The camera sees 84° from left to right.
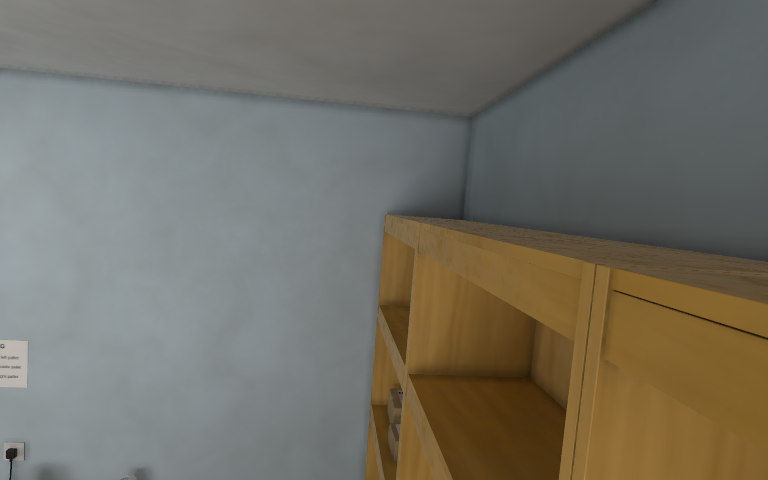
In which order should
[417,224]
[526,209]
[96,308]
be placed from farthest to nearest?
[96,308] > [526,209] > [417,224]

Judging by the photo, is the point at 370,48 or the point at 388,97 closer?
the point at 370,48

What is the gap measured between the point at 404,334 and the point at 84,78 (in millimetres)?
1690

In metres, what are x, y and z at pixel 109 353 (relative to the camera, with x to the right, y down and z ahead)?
(-1.217, 0.503, 1.891)

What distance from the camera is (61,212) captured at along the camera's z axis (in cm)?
181.9

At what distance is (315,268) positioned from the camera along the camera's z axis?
1.960m

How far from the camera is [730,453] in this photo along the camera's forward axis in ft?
1.246

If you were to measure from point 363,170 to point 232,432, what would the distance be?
53.46 inches

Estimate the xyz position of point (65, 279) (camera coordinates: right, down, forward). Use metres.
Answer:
(-1.377, 0.171, 1.844)

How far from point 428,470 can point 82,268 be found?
5.430ft

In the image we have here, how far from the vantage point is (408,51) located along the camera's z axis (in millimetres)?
1216

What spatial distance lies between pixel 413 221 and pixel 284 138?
0.920 m

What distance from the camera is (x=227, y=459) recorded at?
1.991 meters

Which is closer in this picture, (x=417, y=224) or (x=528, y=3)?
(x=528, y=3)

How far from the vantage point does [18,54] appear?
1.539 metres

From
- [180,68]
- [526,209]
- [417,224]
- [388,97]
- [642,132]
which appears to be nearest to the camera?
[642,132]

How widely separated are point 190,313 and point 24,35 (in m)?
1.159

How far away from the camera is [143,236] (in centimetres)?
186.4

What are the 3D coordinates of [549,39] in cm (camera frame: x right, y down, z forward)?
(41.2, -49.9, 106.1)

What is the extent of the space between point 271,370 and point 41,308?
1016 mm

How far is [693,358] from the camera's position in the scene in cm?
27.0

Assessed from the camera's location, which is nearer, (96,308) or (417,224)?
(417,224)

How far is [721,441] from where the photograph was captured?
1.239 ft
